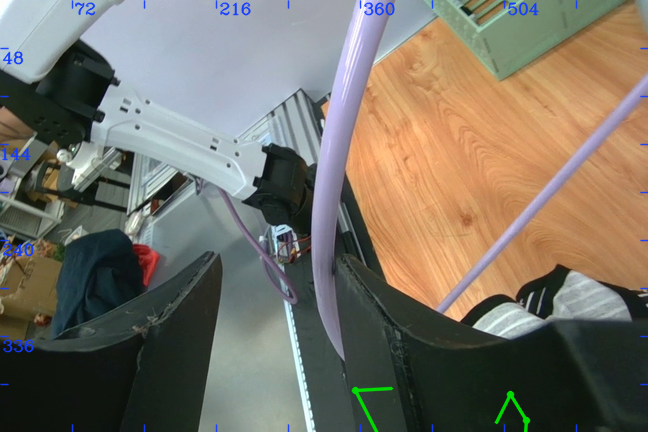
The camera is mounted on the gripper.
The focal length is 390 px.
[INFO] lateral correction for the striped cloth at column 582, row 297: Right.
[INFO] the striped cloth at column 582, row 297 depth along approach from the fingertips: 65 mm.
